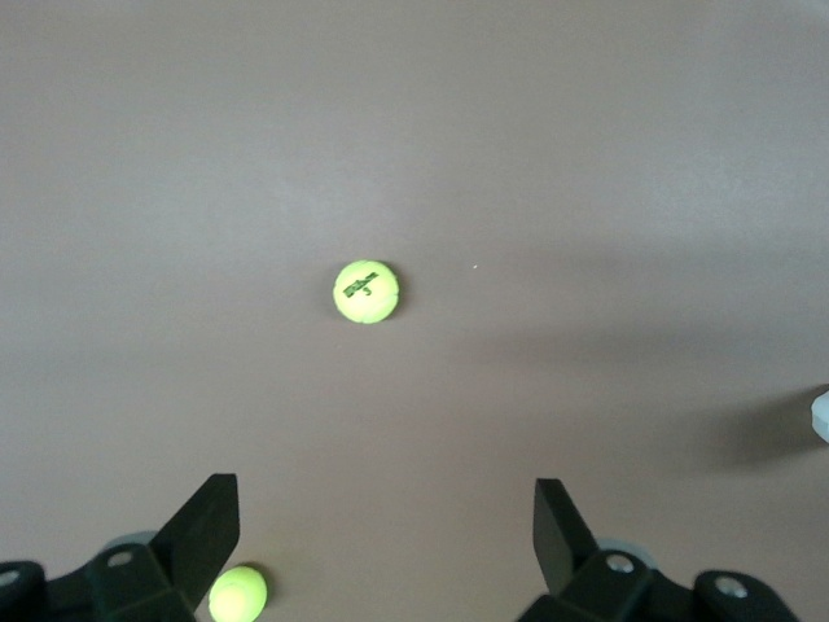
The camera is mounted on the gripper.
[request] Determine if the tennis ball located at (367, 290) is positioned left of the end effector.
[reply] Yes
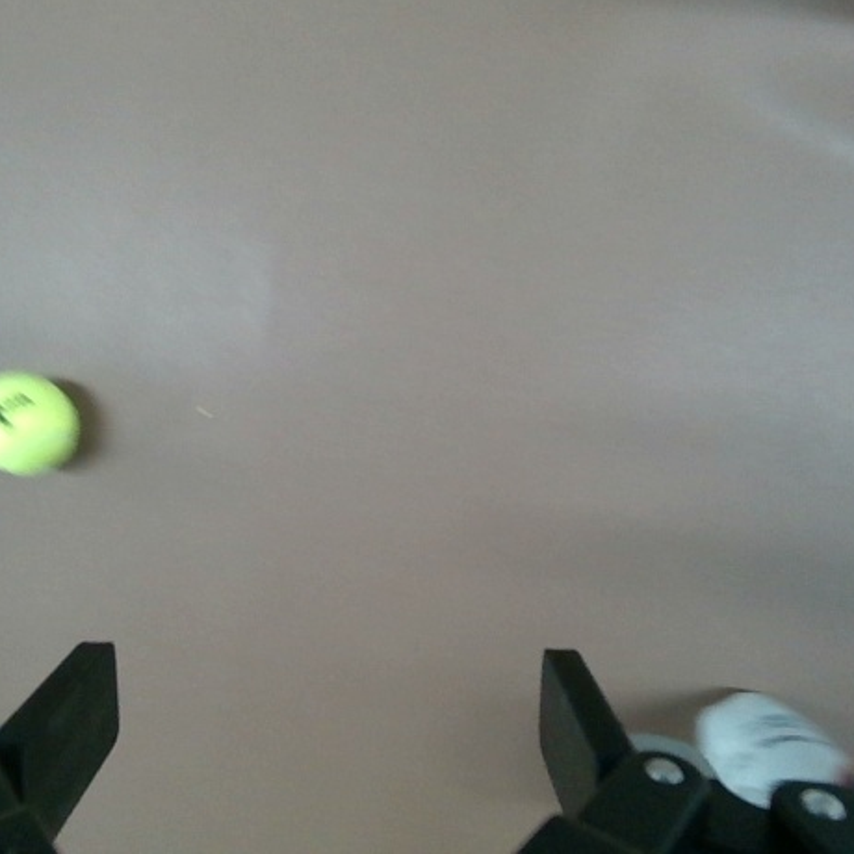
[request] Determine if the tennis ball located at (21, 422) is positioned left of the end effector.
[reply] Yes
